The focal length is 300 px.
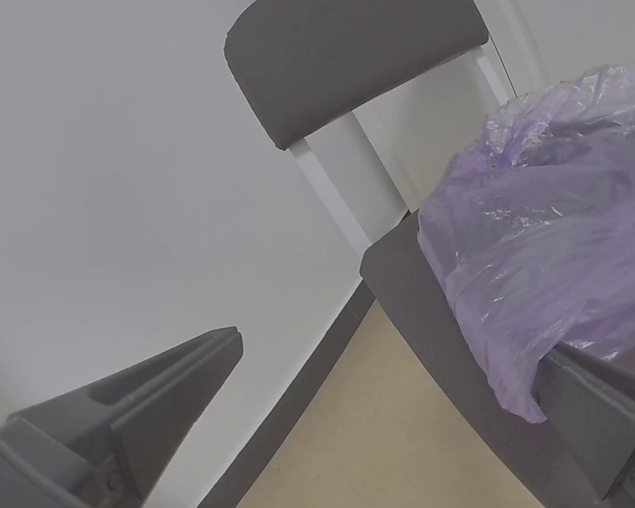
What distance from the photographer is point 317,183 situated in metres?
0.39

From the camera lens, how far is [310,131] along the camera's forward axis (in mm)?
354

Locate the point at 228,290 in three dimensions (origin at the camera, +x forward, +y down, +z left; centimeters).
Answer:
(72.1, 9.1, 21.3)

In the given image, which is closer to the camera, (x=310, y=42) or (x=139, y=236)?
(x=310, y=42)

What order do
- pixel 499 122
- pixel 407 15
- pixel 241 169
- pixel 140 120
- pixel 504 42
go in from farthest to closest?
1. pixel 241 169
2. pixel 140 120
3. pixel 504 42
4. pixel 407 15
5. pixel 499 122

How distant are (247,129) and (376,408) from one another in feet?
2.53

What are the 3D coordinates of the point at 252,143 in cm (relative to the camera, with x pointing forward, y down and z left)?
(75.0, -28.5, 17.9)

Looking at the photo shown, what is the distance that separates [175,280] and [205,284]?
0.231 ft

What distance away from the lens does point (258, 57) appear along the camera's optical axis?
31.3cm

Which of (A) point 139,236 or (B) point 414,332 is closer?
(B) point 414,332

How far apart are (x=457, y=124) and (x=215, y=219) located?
60.1cm

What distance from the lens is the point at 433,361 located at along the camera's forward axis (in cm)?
20.1

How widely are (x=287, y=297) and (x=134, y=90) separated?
2.030 ft

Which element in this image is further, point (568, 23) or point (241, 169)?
point (241, 169)

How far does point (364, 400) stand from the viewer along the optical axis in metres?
0.73

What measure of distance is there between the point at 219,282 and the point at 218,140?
13.37 inches

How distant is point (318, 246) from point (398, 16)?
661 millimetres

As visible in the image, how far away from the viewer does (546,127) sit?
24.3 centimetres

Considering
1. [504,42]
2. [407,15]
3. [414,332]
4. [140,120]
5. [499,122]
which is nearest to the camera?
[414,332]

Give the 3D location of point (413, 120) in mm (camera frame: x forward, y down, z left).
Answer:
(620, -308, -220)

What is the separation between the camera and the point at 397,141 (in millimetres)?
692

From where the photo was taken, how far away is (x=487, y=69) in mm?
366

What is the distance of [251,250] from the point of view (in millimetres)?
760
